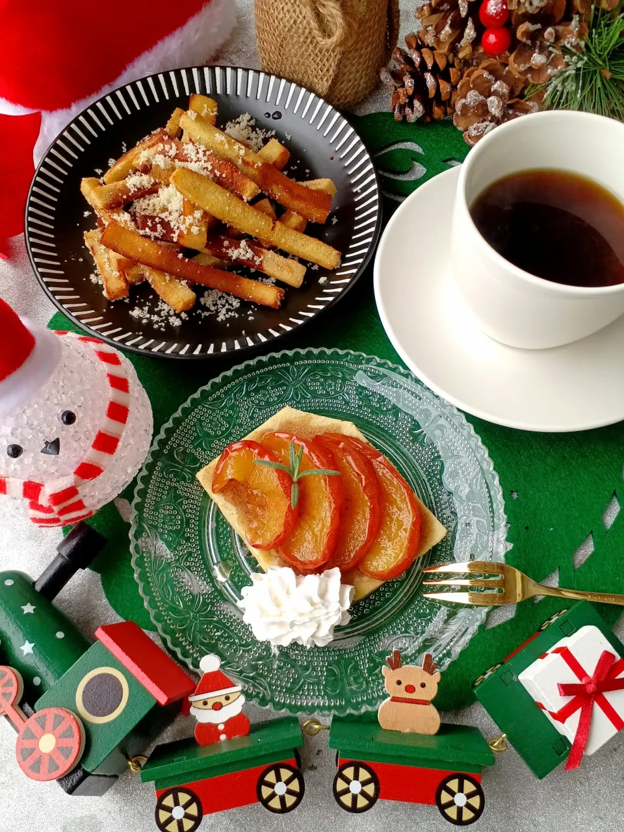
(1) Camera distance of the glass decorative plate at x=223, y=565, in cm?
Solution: Around 51.8 centimeters
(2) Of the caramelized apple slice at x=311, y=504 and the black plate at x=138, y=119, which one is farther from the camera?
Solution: The black plate
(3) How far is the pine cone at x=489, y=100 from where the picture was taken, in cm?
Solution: Around 56.7 centimeters
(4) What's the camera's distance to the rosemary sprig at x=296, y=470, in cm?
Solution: Around 48.1 centimeters
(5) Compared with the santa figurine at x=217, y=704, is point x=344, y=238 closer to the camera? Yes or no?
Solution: No
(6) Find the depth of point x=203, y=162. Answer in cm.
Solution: Around 54.7 centimeters
